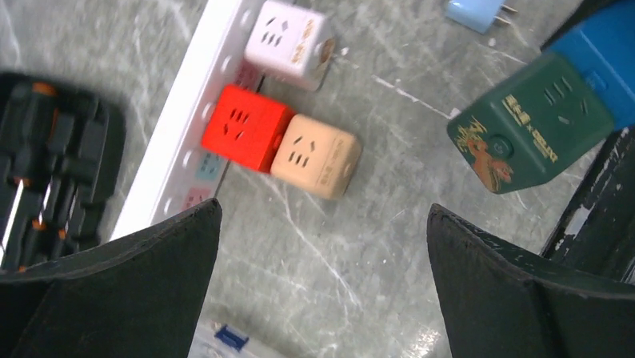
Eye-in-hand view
**If the image were cropped to keep only x < width / 2, would the blue cube socket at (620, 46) be cut out?**
yes

**Is the statement 'the blue cube socket is to the left of the gripper, as the camera sees it' false or true?**
false

**Would the dark green cube plug get closer to the centre if the camera's view shifted left?**
no

**If you had to nudge the dark green cube plug into the gripper's reach, which direction, left or right, in the camera frame would you nudge it?**
left

